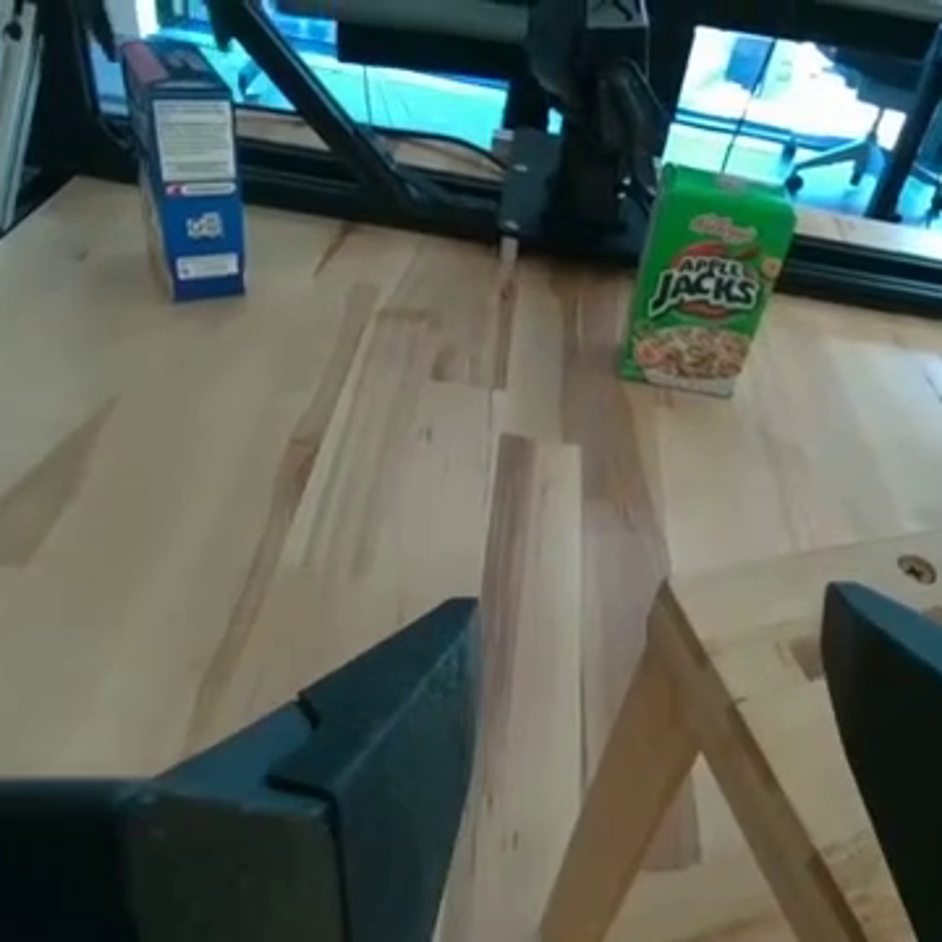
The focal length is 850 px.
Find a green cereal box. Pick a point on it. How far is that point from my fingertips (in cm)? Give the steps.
Where the fingertips would meet: pixel (661, 616), depth ~ 10.9 cm
Green cereal box: pixel (723, 221), depth ~ 45.5 cm
Forward = object depth - fingertip depth = 45.5 - 10.9 = 34.6 cm
Right of the fingertips ~ 6.7 cm
Down from the fingertips ~ -15.3 cm
Distance = sqrt(forward**2 + right**2 + down**2) = sqrt(34.6**2 + 6.7**2 + (-15.3)**2) = 38.4 cm
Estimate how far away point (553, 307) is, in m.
0.57
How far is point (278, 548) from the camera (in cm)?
37.0
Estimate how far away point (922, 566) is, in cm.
18.2
